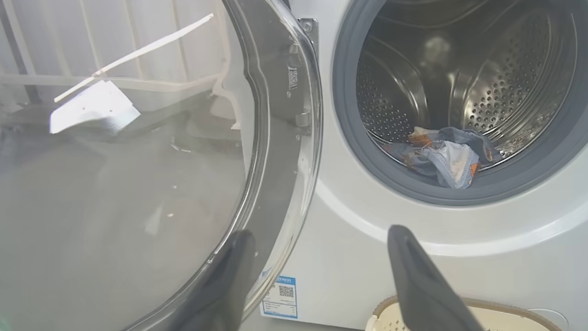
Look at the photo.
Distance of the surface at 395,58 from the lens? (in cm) 74.6 centimeters.
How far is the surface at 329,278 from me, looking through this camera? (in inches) 21.8 inches.
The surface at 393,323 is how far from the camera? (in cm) 52.1 centimeters.
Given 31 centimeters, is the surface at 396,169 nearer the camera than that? Nope.
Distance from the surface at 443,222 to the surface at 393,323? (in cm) 19.4 centimeters.
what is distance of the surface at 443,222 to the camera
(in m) 0.476 meters.
